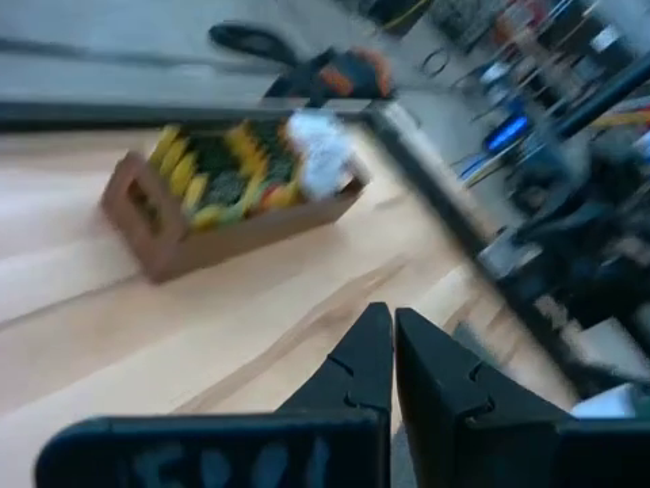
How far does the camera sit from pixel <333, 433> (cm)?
3.5 cm.
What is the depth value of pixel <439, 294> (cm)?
54.8 cm.
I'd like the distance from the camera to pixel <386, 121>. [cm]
73.4 cm.
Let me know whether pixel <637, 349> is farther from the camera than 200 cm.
No.
